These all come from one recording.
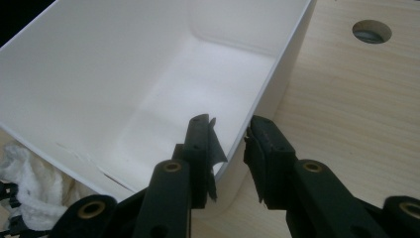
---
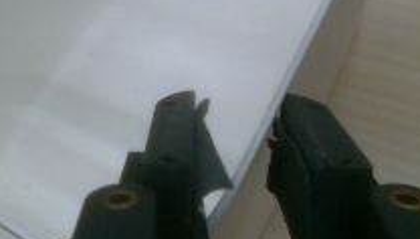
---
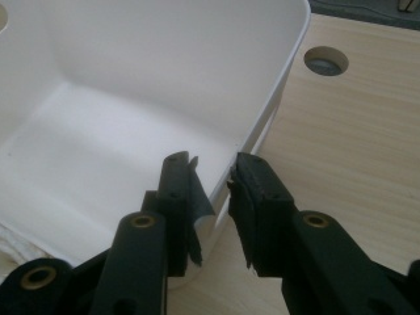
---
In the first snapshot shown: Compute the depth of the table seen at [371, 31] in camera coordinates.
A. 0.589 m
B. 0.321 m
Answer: B
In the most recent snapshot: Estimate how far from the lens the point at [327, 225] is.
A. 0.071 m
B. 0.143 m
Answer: A
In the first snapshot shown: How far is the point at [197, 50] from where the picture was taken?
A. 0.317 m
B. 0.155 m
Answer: A
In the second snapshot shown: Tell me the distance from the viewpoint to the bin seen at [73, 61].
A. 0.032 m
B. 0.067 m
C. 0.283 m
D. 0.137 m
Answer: C
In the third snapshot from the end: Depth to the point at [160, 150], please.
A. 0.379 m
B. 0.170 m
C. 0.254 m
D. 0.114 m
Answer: C
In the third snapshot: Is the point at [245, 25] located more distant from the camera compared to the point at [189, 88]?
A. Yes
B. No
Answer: B
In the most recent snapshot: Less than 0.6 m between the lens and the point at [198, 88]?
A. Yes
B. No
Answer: A
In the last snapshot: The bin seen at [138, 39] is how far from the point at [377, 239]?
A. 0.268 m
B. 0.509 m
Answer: A
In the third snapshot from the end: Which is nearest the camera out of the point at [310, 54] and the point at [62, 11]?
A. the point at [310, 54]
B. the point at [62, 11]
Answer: B
